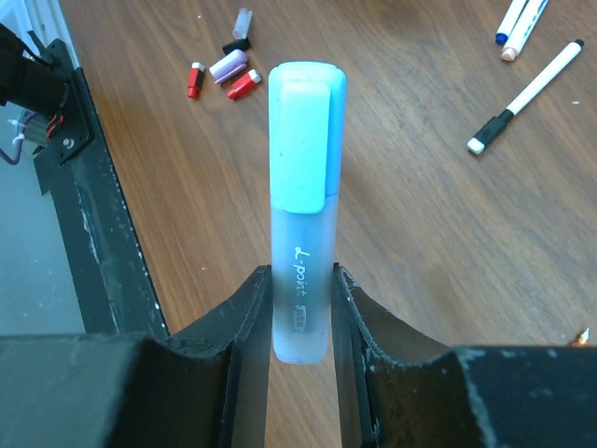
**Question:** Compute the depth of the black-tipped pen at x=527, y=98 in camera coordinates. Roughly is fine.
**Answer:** 11 inches

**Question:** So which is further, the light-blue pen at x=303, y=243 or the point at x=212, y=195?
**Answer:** The point at x=212, y=195

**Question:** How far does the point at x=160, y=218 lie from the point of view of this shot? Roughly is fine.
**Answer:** 17 inches

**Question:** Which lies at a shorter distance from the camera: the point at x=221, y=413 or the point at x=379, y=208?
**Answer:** The point at x=221, y=413

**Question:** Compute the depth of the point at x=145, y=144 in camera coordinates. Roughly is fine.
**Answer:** 18 inches

